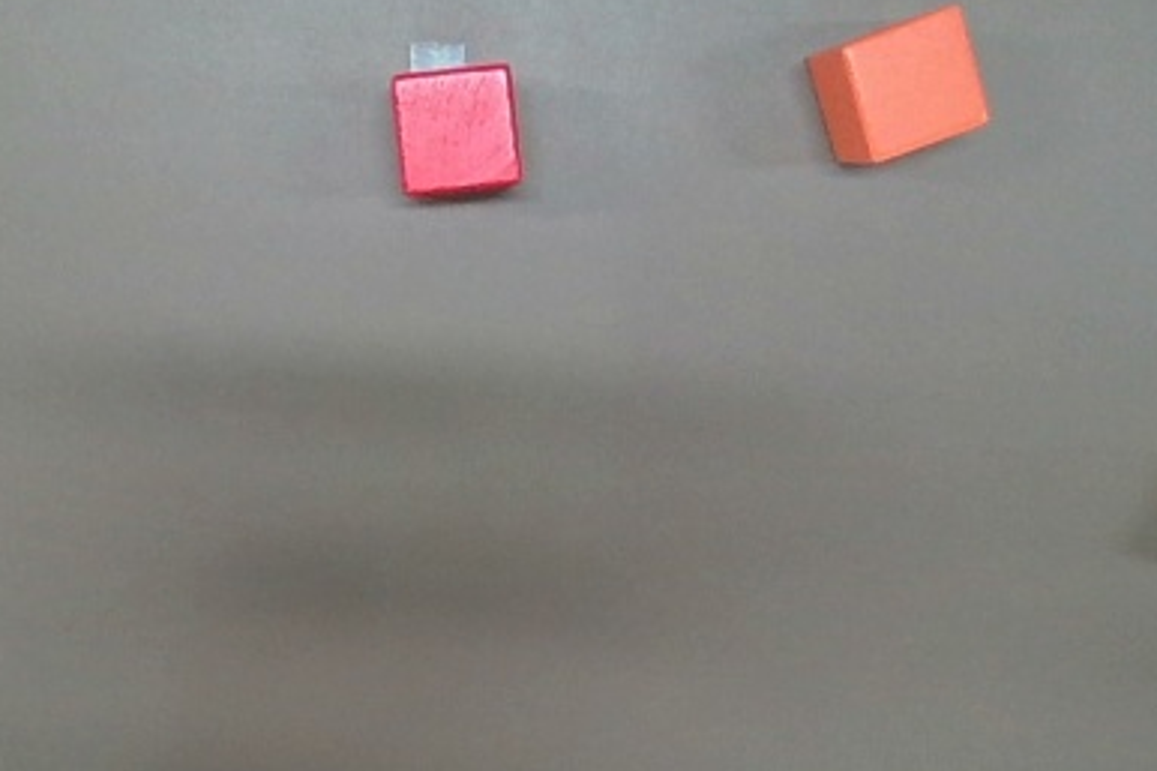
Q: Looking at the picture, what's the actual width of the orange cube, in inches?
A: The estimated width of the orange cube is 2.5 in.
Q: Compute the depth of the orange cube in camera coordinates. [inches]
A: The camera's distance to the orange cube comes out to 18.4 in.
